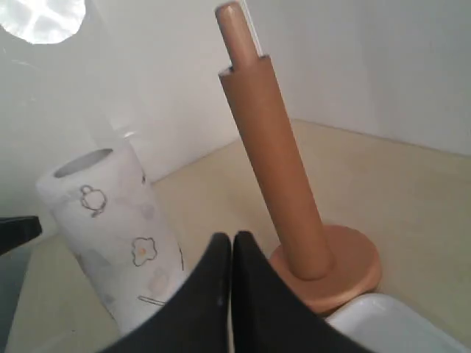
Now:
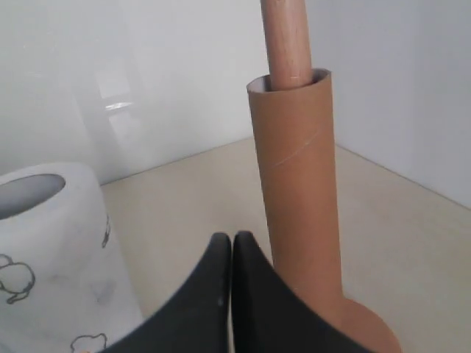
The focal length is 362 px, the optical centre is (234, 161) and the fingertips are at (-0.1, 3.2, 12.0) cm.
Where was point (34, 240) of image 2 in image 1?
[102, 177]
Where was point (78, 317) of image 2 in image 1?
[134, 225]
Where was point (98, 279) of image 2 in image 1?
[143, 203]
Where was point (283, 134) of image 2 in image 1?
[246, 98]
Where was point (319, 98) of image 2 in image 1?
[264, 71]
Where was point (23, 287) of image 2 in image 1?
[100, 205]
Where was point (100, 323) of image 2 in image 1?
[148, 231]
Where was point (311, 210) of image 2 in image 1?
[275, 146]
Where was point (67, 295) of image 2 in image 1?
[126, 211]
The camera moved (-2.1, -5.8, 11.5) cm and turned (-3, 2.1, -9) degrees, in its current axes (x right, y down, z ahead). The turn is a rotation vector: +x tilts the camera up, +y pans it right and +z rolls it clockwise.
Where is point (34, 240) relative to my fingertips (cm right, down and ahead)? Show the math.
In image 1: (102, 177)
Lens distortion: small
Without the rotation = (102, 177) rotated by (3, -2.1, 9) degrees = (87, 136)
Parallax in y = 136 - 240 = -104 px
Pixels from centre = 136 - 161 = -25 px
Depth = (focal length × move down - pixels from centre × move ahead) / parallax = (362 × (-5.8) - (-25) × 11.5) / (-104) = (-2099.6 - (-287.5)) / (-104) = -1812.1 / (-104) = 17.4 cm
Right of the camera = (x - centre x) × depth / focal length = (34 - 234) × 17.4 / 362 = -9.6 cm
Down from the camera = (y - centre y) × depth / focal length = (240 - 161) × 17.4 / 362 = 3.8 cm
From the fingertips = (right, down, depth) - fingertips = (-9.6, 3.8, 17.4) - (-0.1, 3.2, 12.0) = (-9.5, 0.6, 5.4) cm
Between the fingers? no
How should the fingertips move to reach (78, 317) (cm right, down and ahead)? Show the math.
In image 1: (134, 225)
Lens distortion: small
Without the rotation = (134, 225) rotated by (3, -2.1, 9) degrees = (113, 189)
Parallax in y = 189 - 317 = -128 px
Pixels from centre = 189 - 161 = 28 px
Depth = (focal length × move down - pixels from centre × move ahead) / parallax = (362 × (-5.8) - 28 × 11.5) / (-128) = (-2099.6 - 322) / (-128) = -2421.6 / (-128) = 18.9 cm
Right of the camera = (x - centre x) × depth / focal length = (78 - 234) × 18.9 / 362 = -8.1 cm
Down from the camera = (y - centre y) × depth / focal length = (317 - 161) × 18.9 / 362 = 8.1 cm
From the fingertips = (right, down, depth) - fingertips = (-8.1, 8.1, 18.9) - (-0.1, 3.2, 12.0) = (-8.0, 4.9, 6.9) cm
Between the fingers? no
